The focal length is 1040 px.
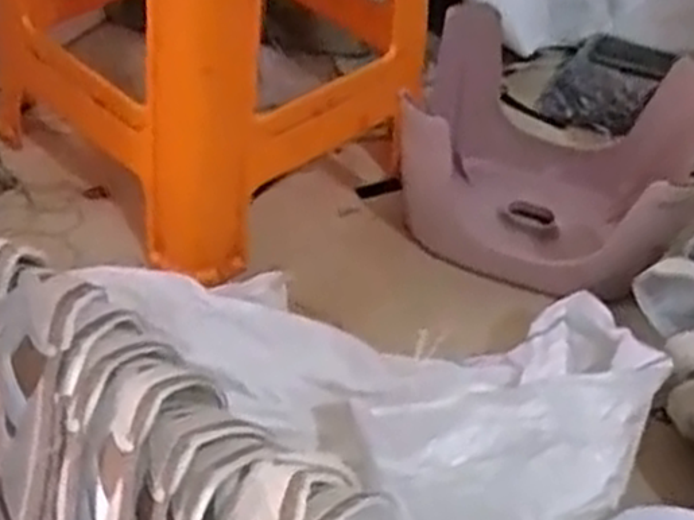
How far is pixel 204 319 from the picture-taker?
814 millimetres

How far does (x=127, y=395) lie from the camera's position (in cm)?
61.7

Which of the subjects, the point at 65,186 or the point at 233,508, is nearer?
the point at 233,508

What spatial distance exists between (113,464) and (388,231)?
0.591 metres

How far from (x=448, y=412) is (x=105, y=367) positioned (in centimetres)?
25.3

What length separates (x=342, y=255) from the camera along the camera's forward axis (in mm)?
1129

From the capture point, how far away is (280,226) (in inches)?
44.80

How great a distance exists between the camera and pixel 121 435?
0.597 meters

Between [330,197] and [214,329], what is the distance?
35.9 cm

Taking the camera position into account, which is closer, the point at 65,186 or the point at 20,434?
the point at 20,434

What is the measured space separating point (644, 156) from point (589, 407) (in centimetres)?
42.4

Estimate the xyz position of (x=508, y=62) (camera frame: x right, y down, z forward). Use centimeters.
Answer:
(20.4, -24.9, 132.4)

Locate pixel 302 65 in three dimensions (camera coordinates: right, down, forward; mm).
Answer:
(-54, -233, 1253)

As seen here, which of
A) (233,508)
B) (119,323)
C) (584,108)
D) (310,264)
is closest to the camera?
(233,508)

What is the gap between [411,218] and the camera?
1.142m

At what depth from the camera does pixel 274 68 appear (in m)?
1.219

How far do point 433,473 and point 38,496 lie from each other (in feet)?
0.936

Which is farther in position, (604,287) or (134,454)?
(604,287)

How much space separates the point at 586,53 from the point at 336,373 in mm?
707

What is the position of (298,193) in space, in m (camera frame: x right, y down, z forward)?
(-0.054, -0.073, 1.142)

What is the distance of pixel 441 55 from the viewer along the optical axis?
1.187 meters

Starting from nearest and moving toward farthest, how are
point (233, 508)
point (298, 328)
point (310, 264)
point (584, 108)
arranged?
point (233, 508) → point (298, 328) → point (310, 264) → point (584, 108)

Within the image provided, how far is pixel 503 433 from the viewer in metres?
0.756
